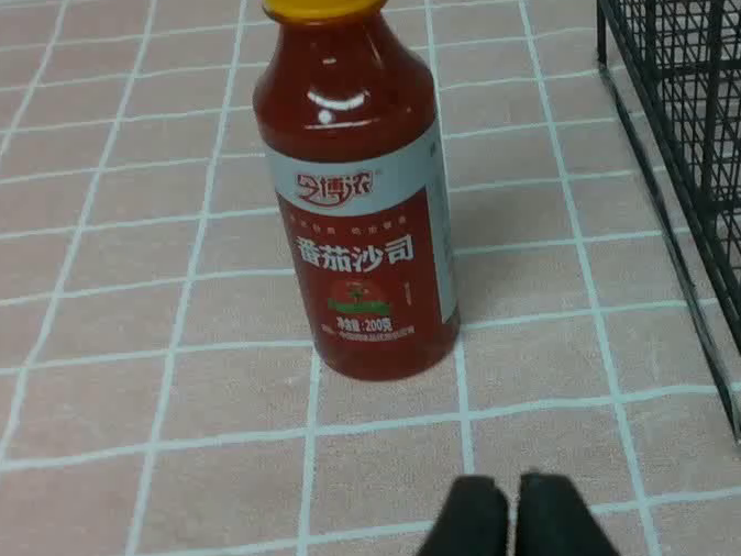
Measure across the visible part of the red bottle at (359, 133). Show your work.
True size ~ 4.6 cm
Edges: (267, 144), (436, 124)
Size in pixels = sqrt((436 - 267)**2 + (144 - 124)**2) = 170 px
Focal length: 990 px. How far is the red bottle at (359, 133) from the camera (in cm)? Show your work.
Depth = focal length * true size / size in pixels = 990 * 4.6 / 170 = 26.8 cm
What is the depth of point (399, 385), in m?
0.316
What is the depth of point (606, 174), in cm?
39.5
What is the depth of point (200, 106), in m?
0.447
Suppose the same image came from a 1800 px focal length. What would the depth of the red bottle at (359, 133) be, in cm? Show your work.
Depth = focal length * true size / size in pixels = 1800 * 4.6 / 170 = 48.7 cm
